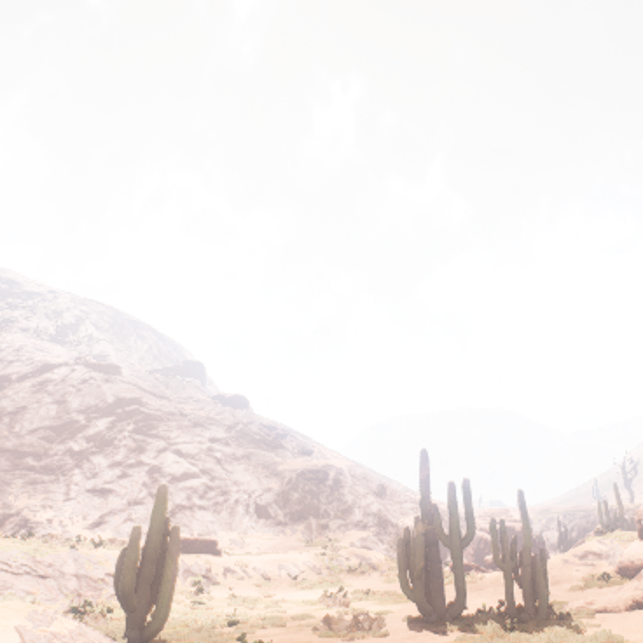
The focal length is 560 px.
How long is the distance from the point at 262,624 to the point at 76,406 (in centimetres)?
4270

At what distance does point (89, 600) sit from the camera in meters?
22.3

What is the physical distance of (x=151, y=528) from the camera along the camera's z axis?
17135mm

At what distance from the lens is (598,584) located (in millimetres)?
22982

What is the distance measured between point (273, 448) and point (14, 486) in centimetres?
2291

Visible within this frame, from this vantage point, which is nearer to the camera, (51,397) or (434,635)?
(434,635)

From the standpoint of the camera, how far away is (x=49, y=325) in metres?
80.0

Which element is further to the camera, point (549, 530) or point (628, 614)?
point (549, 530)

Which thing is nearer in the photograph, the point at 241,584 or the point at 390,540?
the point at 241,584

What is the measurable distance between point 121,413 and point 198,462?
9690 millimetres

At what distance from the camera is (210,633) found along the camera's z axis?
17.9 m

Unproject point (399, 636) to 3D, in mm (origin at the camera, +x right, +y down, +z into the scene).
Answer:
(2368, 9083, 16160)

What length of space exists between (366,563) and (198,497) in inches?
772

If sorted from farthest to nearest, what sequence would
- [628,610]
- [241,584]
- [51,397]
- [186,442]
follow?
1. [51,397]
2. [186,442]
3. [241,584]
4. [628,610]

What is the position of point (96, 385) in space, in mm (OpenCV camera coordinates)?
(-21820, 6425, 61071)

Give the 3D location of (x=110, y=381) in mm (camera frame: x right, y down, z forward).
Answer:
(-20861, 6203, 62108)

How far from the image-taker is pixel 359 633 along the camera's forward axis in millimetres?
16508

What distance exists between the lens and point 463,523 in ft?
200

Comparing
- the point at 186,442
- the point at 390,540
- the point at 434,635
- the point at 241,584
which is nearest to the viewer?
the point at 434,635

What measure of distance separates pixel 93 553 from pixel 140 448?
85.3ft

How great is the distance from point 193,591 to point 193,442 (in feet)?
94.4

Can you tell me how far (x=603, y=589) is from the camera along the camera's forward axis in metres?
22.2

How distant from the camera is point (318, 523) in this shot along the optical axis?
47720 mm
